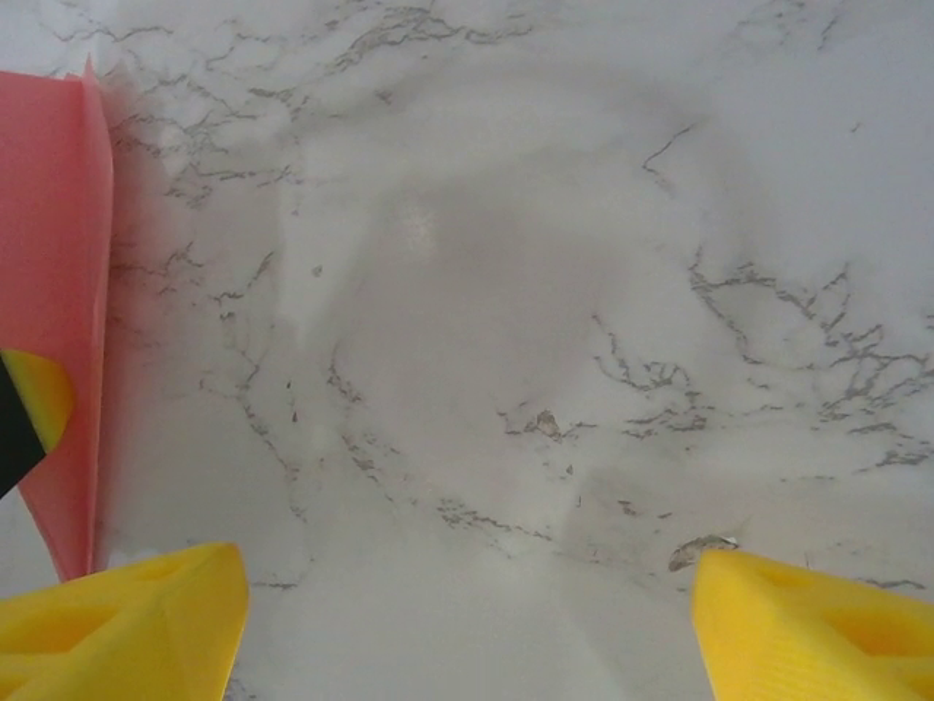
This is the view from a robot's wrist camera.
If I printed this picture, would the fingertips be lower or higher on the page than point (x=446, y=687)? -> higher
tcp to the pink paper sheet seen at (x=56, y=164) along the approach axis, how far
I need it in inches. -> 6.6
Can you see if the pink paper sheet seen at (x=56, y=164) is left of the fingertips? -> yes
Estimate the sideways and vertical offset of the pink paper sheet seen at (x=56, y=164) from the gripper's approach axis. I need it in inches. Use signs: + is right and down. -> [-6.6, -1.8]
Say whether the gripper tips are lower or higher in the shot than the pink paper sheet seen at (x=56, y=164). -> lower
